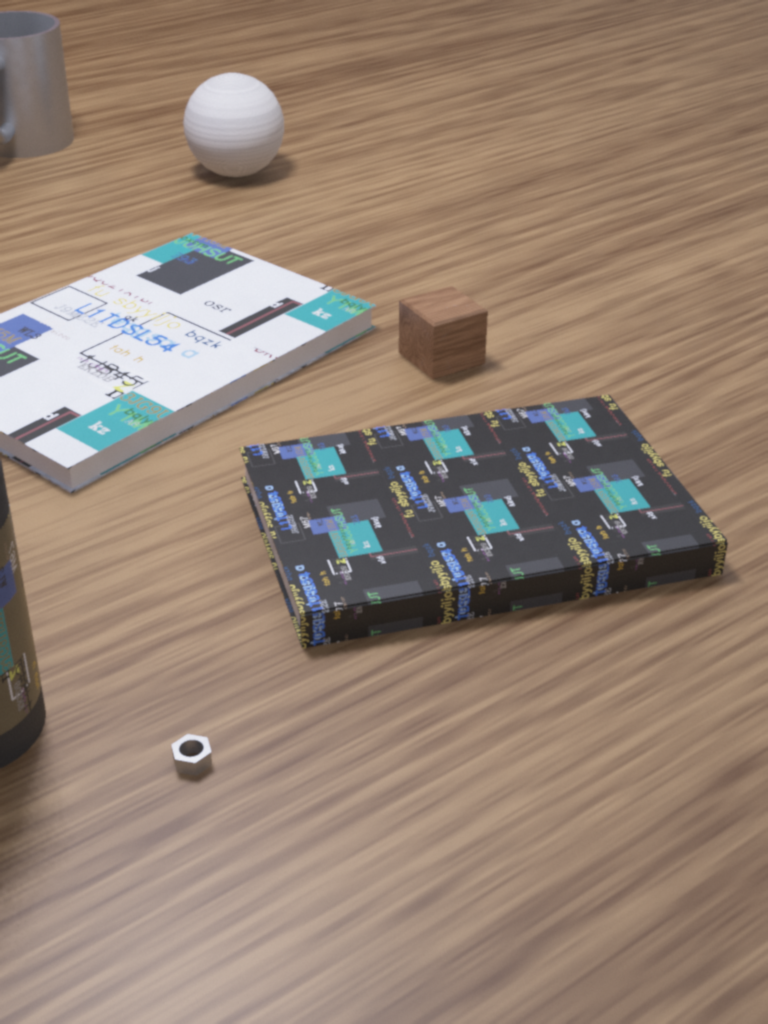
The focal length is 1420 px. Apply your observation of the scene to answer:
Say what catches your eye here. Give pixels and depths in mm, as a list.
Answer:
- book (471, 518): 603 mm
- ball (233, 125): 913 mm

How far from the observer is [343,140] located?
1.017 m

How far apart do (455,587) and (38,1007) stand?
0.742 ft

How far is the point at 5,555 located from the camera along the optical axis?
0.470 meters

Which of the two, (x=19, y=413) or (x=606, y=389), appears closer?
(x=19, y=413)

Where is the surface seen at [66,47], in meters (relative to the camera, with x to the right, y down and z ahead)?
(-0.267, -0.391, 1.192)

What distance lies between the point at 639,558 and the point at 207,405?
0.236 meters

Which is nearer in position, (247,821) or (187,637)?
(247,821)

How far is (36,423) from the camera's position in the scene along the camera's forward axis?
0.670m

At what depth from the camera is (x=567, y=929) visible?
44.8 cm

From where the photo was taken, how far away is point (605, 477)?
2.064 ft

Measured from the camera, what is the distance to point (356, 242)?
0.874 m

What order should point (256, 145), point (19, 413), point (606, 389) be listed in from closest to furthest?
1. point (19, 413)
2. point (606, 389)
3. point (256, 145)

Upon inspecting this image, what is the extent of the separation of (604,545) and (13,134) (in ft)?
1.918

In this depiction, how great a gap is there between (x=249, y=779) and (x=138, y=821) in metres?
0.042

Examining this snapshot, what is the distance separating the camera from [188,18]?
49.72 inches

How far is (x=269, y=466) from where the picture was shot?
0.635 meters

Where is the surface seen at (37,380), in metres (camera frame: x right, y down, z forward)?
(-0.172, -0.065, 0.704)
